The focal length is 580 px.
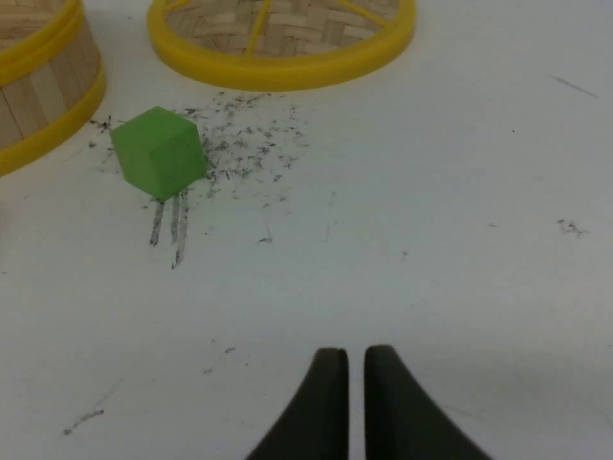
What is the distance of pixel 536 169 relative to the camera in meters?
0.332

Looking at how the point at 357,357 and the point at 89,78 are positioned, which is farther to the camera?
the point at 89,78

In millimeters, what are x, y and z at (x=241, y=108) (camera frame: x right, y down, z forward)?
(-44, -82, 396)

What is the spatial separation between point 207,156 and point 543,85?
234mm

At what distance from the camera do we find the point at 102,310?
0.272 meters

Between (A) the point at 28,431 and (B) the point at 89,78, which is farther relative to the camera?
(B) the point at 89,78

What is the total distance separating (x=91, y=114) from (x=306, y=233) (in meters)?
0.188

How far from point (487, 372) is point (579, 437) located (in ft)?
0.133

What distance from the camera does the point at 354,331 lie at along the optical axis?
0.837 ft

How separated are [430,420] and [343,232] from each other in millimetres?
219

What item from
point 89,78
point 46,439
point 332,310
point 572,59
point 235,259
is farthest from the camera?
point 572,59

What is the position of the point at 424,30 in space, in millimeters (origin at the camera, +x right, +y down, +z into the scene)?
(95, -161, 468)

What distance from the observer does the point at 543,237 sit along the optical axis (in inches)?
11.44

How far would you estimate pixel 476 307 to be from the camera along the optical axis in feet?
0.856

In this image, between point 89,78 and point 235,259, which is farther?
point 89,78

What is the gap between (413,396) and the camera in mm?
92

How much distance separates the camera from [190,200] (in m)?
0.327

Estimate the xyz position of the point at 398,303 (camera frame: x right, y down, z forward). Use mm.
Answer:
(43, 34, 266)

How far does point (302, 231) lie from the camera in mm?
304

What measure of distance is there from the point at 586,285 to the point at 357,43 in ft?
0.785

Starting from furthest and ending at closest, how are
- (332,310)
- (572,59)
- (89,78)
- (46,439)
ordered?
(572,59), (89,78), (332,310), (46,439)

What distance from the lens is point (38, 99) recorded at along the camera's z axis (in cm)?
35.2

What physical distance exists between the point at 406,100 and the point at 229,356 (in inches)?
8.91
